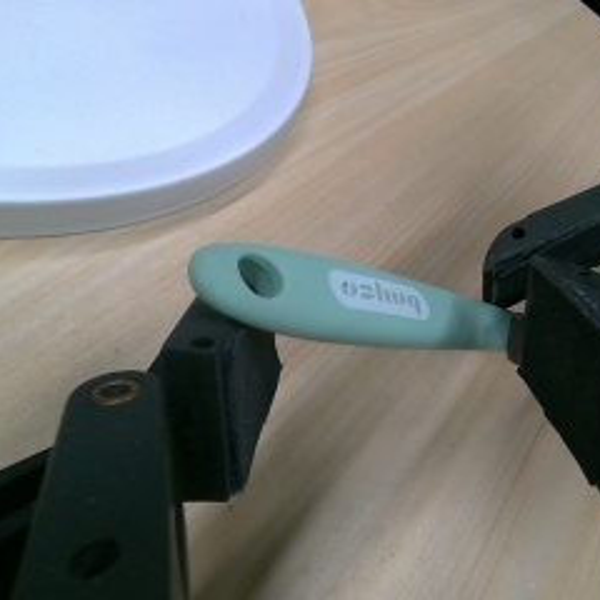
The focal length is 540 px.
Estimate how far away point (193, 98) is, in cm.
16.4
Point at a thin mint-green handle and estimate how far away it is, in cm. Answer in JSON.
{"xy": [301, 293], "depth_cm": 7.2}
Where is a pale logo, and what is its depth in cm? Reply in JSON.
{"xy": [371, 293], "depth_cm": 8.2}
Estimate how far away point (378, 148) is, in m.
0.208
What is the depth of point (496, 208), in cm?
22.1
